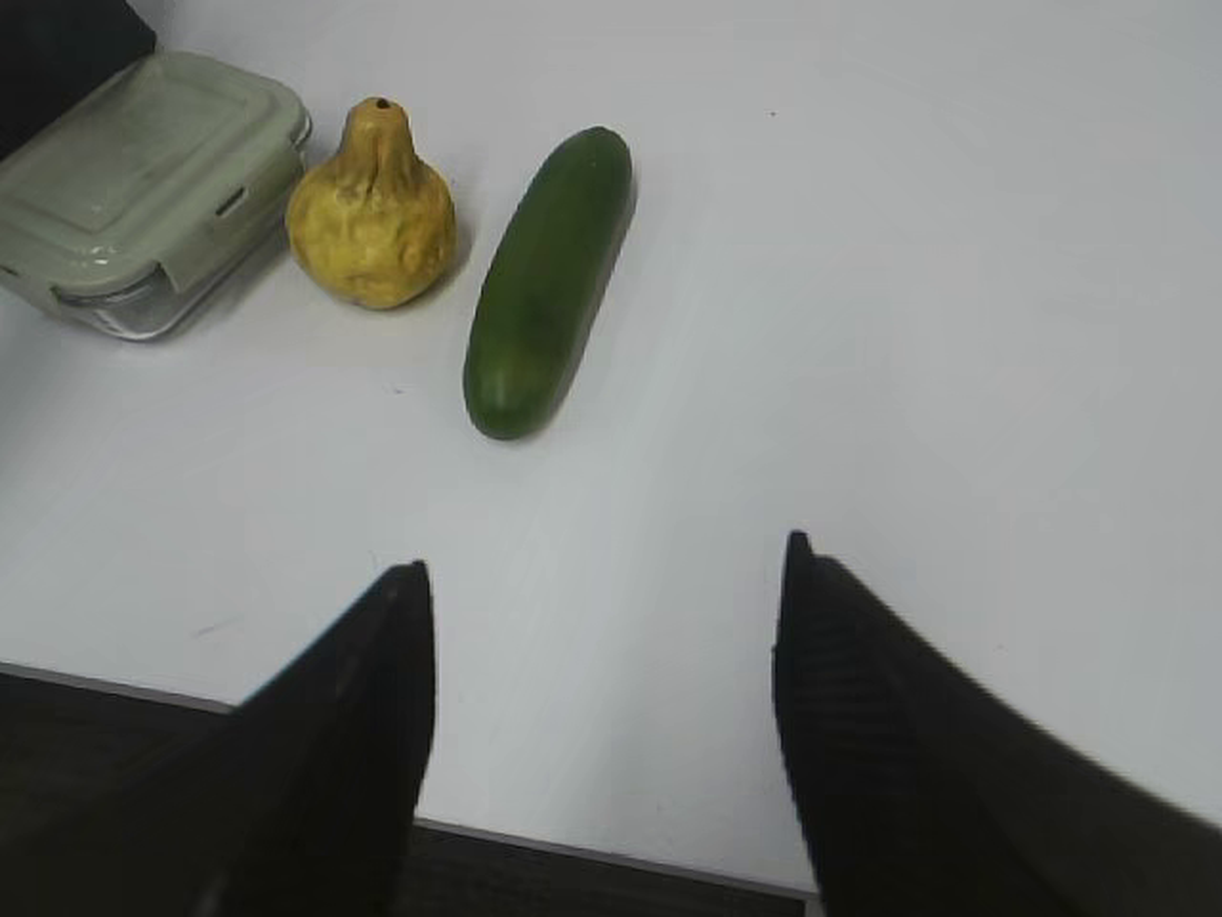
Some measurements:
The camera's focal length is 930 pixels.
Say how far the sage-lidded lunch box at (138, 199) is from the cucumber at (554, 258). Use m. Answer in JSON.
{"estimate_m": 0.174}
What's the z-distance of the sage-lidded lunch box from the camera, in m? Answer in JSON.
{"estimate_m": 0.394}
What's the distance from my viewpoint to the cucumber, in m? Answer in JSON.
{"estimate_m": 0.406}
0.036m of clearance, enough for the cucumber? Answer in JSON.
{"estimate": false}
